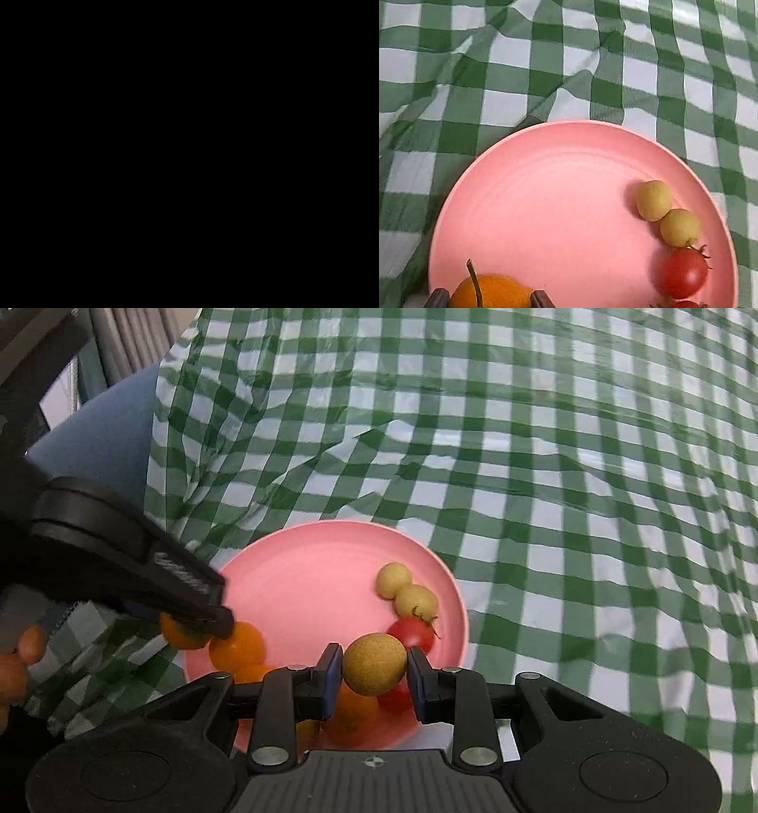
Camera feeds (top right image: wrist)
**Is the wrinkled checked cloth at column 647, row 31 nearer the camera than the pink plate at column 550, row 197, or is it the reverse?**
pink plate

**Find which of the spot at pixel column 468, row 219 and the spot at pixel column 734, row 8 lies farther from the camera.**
spot at pixel column 734, row 8

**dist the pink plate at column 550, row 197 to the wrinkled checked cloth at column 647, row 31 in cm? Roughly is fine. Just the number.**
22

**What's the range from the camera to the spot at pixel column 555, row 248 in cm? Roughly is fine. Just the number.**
22

